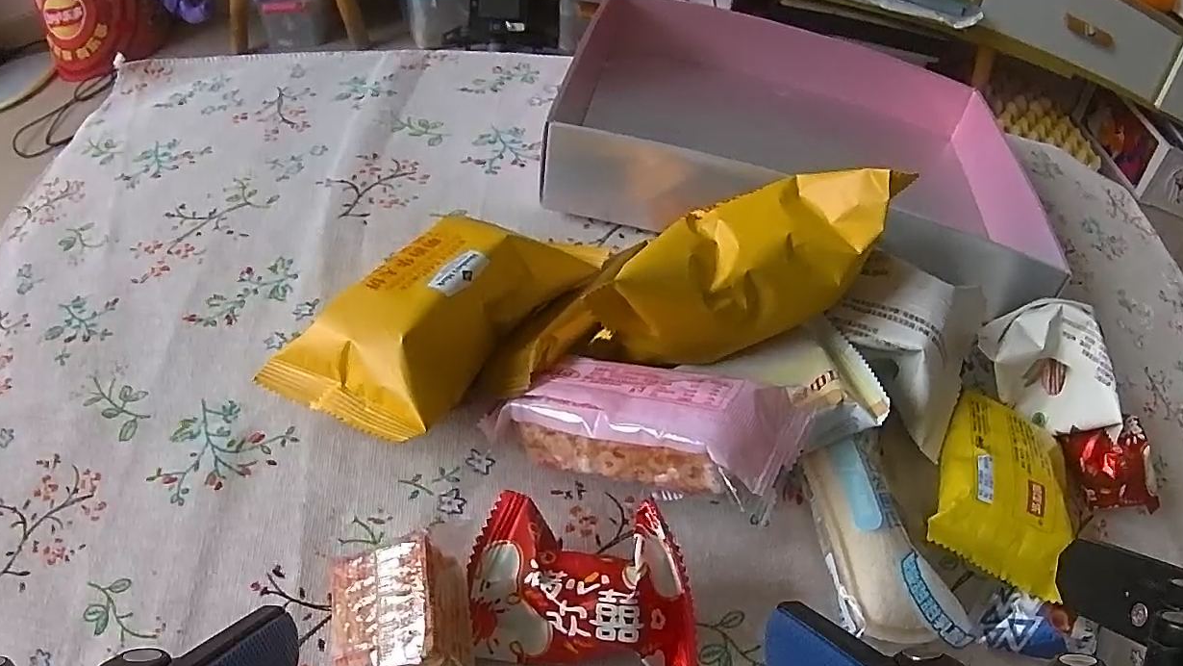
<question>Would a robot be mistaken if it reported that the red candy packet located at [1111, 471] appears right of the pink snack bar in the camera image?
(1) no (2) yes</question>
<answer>1</answer>
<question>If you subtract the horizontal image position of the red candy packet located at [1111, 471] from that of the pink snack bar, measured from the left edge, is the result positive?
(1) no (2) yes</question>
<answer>1</answer>
